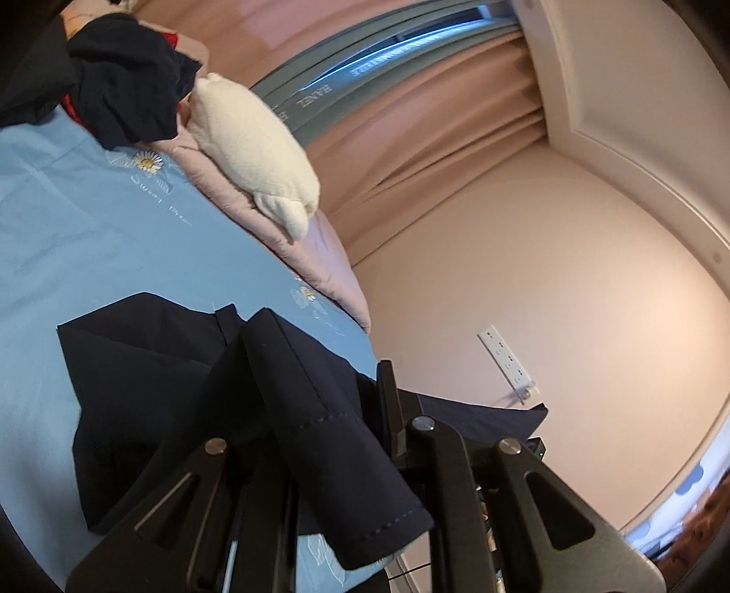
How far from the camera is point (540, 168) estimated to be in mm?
1493

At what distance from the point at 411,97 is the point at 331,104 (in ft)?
1.369

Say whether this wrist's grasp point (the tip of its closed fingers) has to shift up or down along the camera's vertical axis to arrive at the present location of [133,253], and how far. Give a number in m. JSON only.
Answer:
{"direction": "up", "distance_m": 0.096}

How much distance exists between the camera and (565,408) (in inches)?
34.42

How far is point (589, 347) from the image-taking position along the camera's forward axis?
928 millimetres

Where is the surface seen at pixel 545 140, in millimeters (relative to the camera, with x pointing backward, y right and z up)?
(-1585, 1387, 1238)

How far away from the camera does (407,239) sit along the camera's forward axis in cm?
173.4

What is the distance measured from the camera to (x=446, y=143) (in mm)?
1414

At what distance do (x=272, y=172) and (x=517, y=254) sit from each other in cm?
126.2

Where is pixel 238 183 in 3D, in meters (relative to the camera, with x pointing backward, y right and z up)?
(-0.557, -0.288, 0.266)

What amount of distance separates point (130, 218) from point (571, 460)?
4.736ft

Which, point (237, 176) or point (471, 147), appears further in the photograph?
point (471, 147)

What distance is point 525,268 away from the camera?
49.87 inches

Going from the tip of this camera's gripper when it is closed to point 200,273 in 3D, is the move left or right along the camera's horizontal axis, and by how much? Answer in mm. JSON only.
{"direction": "left", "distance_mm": 260}

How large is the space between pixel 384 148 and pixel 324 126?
0.357 metres

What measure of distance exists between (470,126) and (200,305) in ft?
5.564

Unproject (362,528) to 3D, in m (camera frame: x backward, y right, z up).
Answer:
(-0.044, -0.001, -0.047)

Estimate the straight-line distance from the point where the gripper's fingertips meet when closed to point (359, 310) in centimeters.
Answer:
86.6

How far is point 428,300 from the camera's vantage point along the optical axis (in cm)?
146.8

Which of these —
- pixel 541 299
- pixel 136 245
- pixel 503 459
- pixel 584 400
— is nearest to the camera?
pixel 503 459

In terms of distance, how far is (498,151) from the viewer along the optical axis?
157.7 cm

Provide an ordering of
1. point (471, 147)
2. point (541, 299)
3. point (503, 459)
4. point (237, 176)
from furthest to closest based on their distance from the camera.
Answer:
point (471, 147), point (541, 299), point (237, 176), point (503, 459)

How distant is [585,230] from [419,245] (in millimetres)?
1010

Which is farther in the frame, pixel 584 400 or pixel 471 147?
pixel 471 147

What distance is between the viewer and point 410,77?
1044 millimetres

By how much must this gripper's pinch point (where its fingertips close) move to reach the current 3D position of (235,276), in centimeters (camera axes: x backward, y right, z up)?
(-35.8, -24.3, 8.1)

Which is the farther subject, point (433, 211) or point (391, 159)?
point (433, 211)
